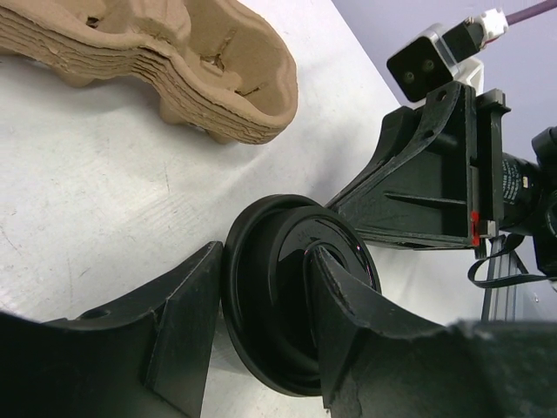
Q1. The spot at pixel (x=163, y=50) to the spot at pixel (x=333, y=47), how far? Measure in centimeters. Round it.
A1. About 30 cm.

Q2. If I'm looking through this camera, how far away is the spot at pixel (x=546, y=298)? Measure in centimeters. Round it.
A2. About 67 cm from the camera.

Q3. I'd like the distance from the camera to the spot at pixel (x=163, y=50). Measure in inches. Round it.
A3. Maybe 7 in.

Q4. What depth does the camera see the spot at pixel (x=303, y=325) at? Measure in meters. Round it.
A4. Roughly 0.12 m from the viewpoint.

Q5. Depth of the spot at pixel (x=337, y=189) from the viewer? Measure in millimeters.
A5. Estimated at 335 mm.

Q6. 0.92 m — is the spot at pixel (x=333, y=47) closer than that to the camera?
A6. yep

